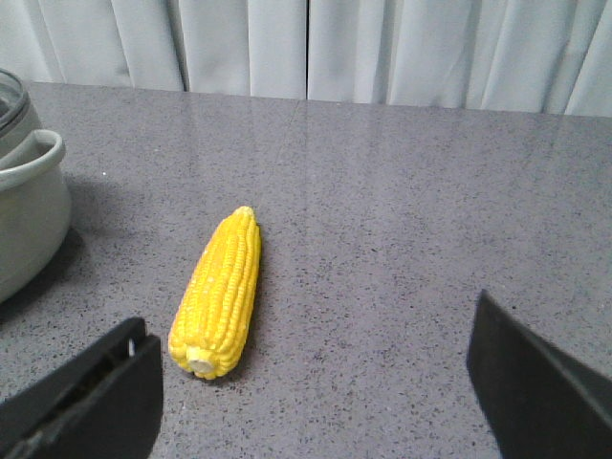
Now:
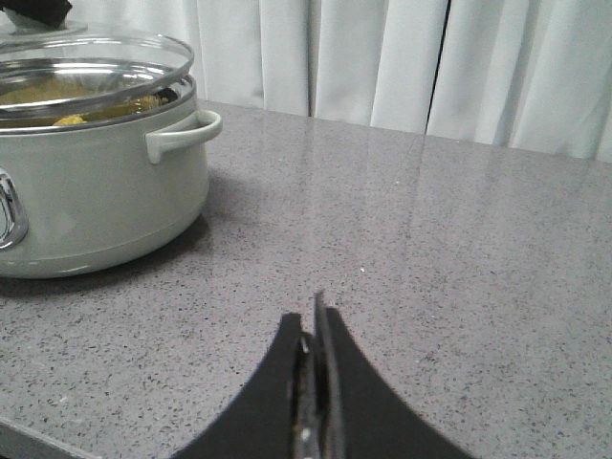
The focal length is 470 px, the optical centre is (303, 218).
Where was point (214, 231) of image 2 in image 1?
[87, 253]
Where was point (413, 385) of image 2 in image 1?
[303, 391]
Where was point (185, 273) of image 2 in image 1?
[57, 311]
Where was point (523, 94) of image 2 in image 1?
[393, 50]
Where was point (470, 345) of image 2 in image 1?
[355, 334]
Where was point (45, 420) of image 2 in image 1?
out of view
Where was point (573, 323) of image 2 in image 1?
[445, 291]
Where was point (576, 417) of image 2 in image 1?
[449, 390]
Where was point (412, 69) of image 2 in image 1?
[283, 33]
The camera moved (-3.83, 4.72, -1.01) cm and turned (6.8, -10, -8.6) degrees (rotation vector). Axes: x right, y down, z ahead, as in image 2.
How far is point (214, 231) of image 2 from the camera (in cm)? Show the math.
Same point in image 1: (87, 253)
Lens distortion: small
With the camera's turn undone = (87, 253) rotated by (-6.8, 10, 8.6) degrees = (171, 280)
Shift in y = 280 - 231 = 49 px
Pixels from centre = 280 - 218 = 62 px
Depth = (focal length * move down - pixels from centre * move ahead) / shift = (470 * 4.72 - 62 * (-1.01)) / 49 = (2218.4 - (-62.62)) / 49 = 2281.02 / 49 = 46.6 cm
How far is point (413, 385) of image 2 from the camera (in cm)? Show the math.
Same point in image 1: (303, 391)
Lens distortion: small
With the camera's turn undone = (303, 391) rotated by (-6.8, 10, 8.6) degrees = (356, 464)
Shift in y = 464 - 385 = 79 px
Pixels from centre = 464 - 218 = 246 px
Depth = (focal length * move down - pixels from centre * move ahead) / shift = (470 * 4.72 - 246 * (-1.01)) / 79 = (2218.4 - (-248.46)) / 79 = 2466.86 / 79 = 31.2 cm
